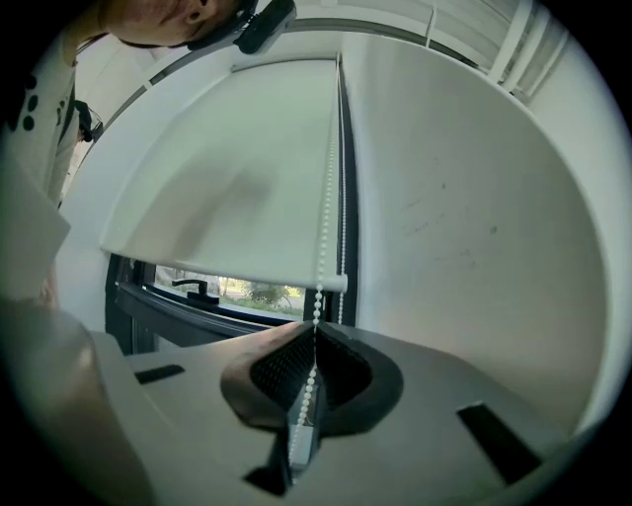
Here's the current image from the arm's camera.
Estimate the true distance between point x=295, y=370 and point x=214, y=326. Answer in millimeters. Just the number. 251
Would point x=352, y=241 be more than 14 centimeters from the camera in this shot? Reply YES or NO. YES.
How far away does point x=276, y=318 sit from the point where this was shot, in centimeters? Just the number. 32.6
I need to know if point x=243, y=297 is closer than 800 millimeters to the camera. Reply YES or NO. YES.
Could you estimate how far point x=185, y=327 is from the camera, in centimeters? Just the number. 24.5
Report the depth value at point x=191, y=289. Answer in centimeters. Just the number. 36.2
